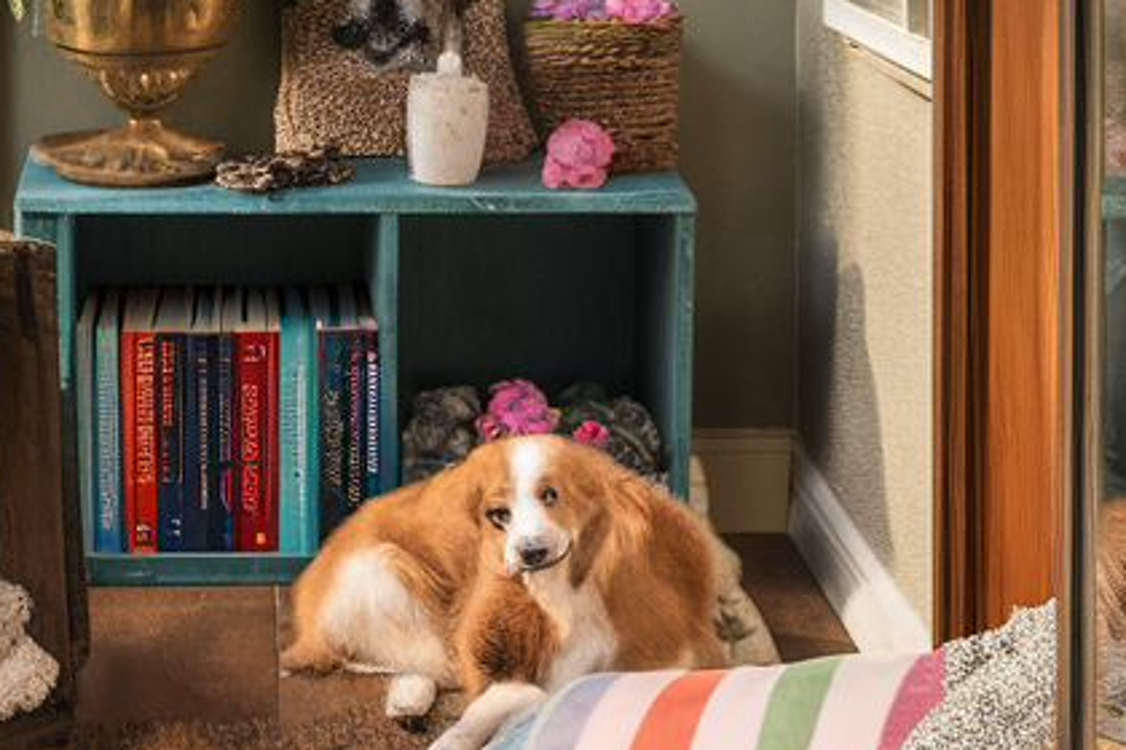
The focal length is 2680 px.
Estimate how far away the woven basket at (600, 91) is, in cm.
389.1
